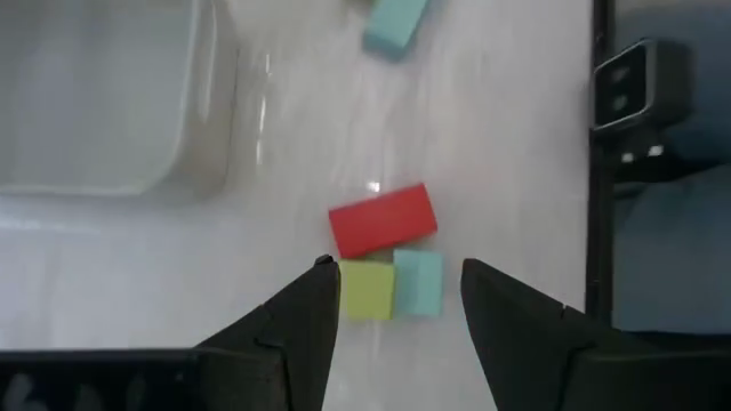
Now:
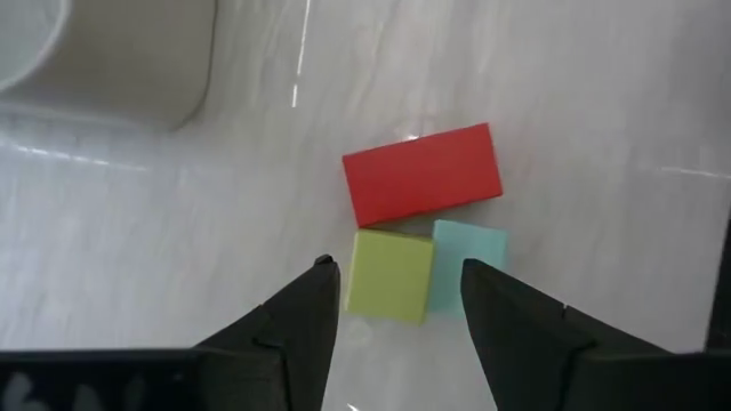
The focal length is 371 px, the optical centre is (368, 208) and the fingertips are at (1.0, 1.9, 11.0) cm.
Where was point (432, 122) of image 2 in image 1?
[387, 184]
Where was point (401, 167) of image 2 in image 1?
[368, 215]
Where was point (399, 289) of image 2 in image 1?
[373, 298]
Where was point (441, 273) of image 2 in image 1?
[402, 286]
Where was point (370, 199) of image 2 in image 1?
[348, 238]
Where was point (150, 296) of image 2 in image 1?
[181, 322]
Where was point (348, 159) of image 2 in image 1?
[332, 212]
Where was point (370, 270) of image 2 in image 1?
[352, 287]
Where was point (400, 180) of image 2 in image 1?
[368, 225]
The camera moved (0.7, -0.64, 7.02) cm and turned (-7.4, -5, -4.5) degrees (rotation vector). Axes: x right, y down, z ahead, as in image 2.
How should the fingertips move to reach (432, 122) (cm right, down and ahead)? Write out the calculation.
In image 1: (387, 184)
Lens distortion: small
Without the rotation = (387, 184) rotated by (7.4, 5, 4.5) degrees = (424, 138)
Shift in y = 138 - 122 = 16 px
Pixels from centre = 138 - 208 = -70 px
Depth = (focal length · move down - pixels from centre · move ahead) / shift = (371 · (-0.64) - (-70) · 7.02) / 16 = (-237.44 - (-491.4)) / 16 = 253.96 / 16 = 15.9 cm
Right of the camera = (x - centre x) · depth / focal length = (432 - 368) · 15.9 / 371 = 2.7 cm
Down from the camera = (y - centre y) · depth / focal length = (122 - 208) · 15.9 / 371 = -3.7 cm
From the fingertips = (right, down, depth) - fingertips = (2.7, -3.7, 15.9) - (1.0, 1.9, 11.0) = (1.7, -5.6, 4.9) cm
Would closing now pinch that exact spot? no
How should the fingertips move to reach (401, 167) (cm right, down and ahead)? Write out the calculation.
In image 1: (368, 215)
Lens distortion: small
Without the rotation = (368, 215) rotated by (7.4, 5, 4.5) degrees = (402, 168)
Shift in x = 402 - 401 = 1 px, too small to triangulate
Depth ≈ 14.9 cm
Right of the camera = (x - centre x) · depth / focal length = (401 - 368) · 14.9 / 371 = 1.3 cm
Down from the camera = (y - centre y) · depth / focal length = (167 - 208) · 14.9 / 371 = -1.6 cm
From the fingertips = (right, down, depth) - fingertips = (1.3, -1.6, 14.9) - (1.0, 1.9, 11.0) = (0.3, -3.5, 3.9) cm
Would closing now pinch that exact spot? no
